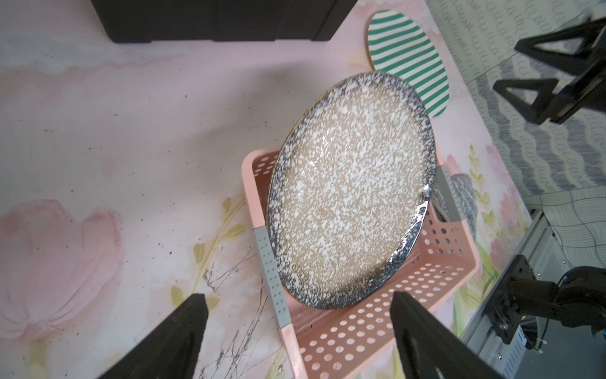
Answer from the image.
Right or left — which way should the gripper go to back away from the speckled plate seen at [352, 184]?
left
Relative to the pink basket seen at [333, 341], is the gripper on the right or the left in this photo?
left
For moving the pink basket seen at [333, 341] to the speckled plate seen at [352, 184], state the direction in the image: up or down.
up
